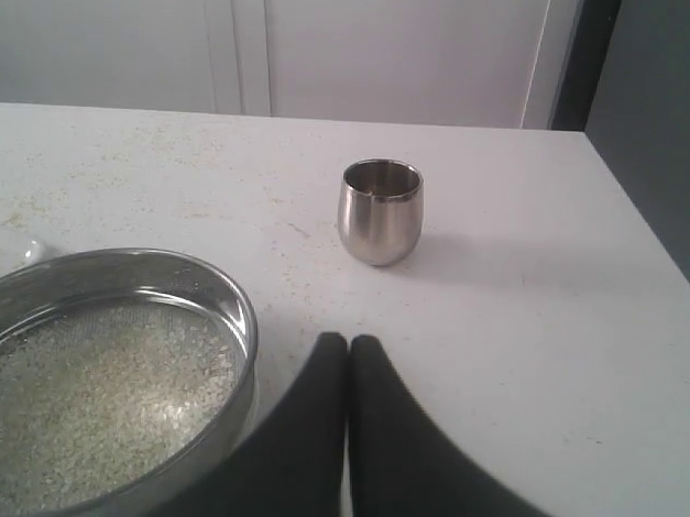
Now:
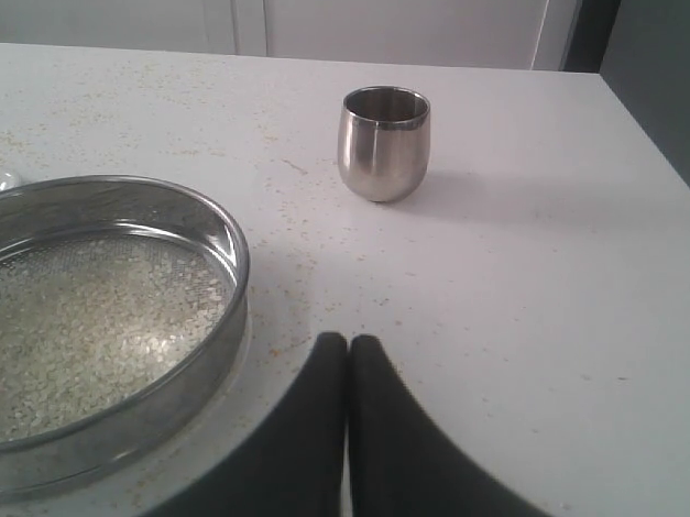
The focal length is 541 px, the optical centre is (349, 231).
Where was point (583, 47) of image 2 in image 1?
[570, 103]
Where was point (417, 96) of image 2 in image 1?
[411, 169]
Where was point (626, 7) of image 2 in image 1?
[609, 68]
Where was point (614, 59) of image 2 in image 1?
[599, 119]
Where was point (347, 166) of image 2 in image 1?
[346, 233]
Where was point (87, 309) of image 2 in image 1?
[109, 377]
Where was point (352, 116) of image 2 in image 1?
[350, 189]
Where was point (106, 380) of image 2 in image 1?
[127, 446]
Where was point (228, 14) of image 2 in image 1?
[233, 69]
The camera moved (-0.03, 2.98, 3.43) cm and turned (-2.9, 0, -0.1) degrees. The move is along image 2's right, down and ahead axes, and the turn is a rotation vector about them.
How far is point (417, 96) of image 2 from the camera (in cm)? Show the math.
Match in image 1: (411, 169)
Lens distortion: small
Corrected for the turn = (411, 169) rotated by (2.9, 0, 0.1) degrees = (412, 141)
Shift in y = 141 - 96 = 45 px
Pixels from centre = 141 - 231 = -90 px
Depth = (focal length * move down - pixels from centre * move ahead) / shift = (541 * 2.98 - (-90) * 3.43) / 45 = (1612.18 - (-308.7)) / 45 = 1920.88 / 45 = 42.7 cm
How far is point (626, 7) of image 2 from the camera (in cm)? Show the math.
Match in image 1: (609, 68)
Lens distortion: small
Corrected for the turn = (609, 68) rotated by (2.9, 0, 0.1) degrees = (614, 38)
Shift in y = 38 - 7 = 31 px
Pixels from centre = 38 - 231 = -193 px
Depth = (focal length * move down - pixels from centre * move ahead) / shift = (541 * 2.98 - (-193) * 3.43) / 31 = (1612.18 - (-661.99)) / 31 = 2274.17 / 31 = 73.4 cm
